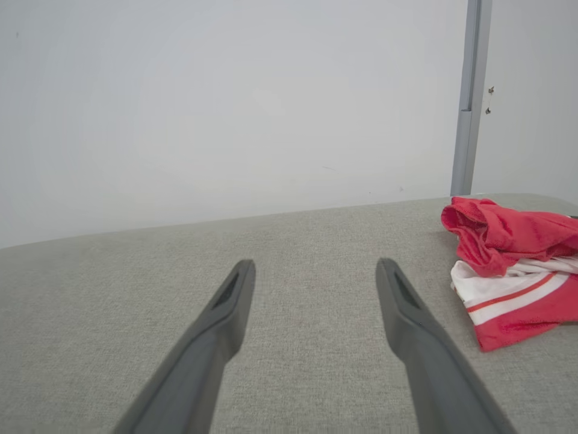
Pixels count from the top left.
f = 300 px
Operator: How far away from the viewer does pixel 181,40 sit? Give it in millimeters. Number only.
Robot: 525
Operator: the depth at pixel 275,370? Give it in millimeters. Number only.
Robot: 222
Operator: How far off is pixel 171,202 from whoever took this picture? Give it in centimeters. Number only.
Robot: 67.0
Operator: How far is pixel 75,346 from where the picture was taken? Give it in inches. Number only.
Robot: 11.1
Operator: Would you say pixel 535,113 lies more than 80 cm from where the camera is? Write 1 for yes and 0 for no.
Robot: 0
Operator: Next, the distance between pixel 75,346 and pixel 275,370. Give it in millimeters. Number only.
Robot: 196
